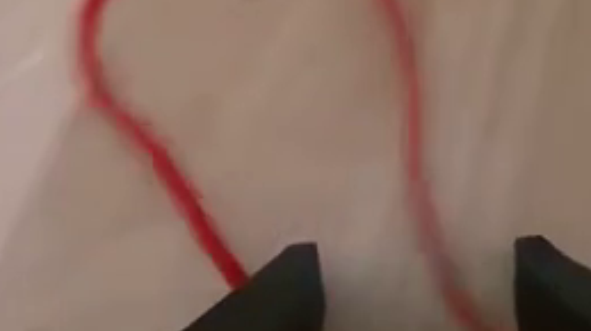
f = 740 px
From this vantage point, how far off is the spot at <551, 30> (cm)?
10.4 cm.
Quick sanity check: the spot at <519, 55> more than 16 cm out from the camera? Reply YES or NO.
NO.
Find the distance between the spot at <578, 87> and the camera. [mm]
Estimated at 101 mm.
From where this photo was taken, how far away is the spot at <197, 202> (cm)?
I'd say 10.5 cm.
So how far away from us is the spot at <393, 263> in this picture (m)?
Close to 0.100 m.
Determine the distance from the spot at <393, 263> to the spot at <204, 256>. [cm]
My estimate is 2.6 cm.
